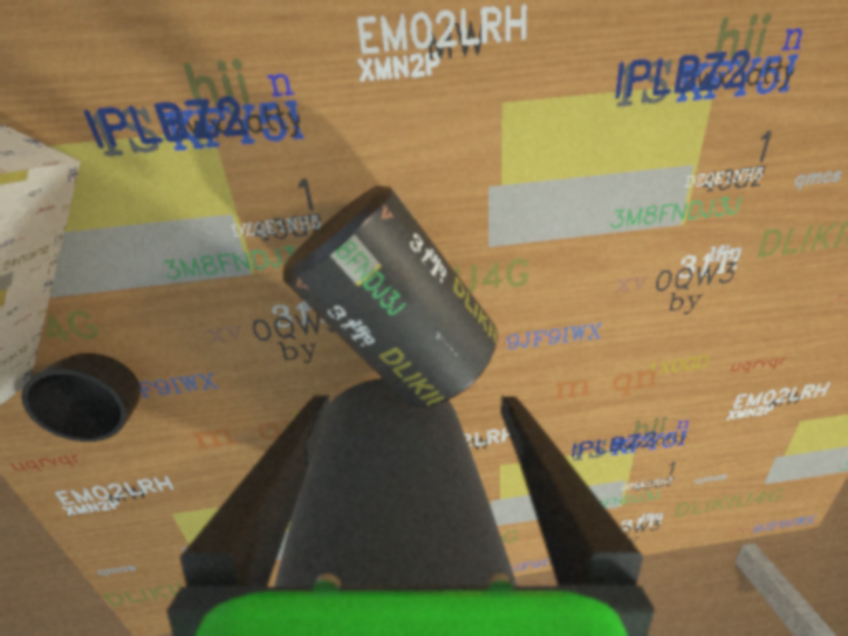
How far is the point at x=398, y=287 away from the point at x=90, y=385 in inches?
9

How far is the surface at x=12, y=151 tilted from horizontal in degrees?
90

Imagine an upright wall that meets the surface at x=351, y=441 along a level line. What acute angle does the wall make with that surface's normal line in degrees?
87

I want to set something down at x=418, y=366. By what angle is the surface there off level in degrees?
9

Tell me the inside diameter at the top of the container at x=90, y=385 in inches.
2

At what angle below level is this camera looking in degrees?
62

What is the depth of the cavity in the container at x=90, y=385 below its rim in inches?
1

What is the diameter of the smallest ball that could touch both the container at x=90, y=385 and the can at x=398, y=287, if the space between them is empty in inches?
6

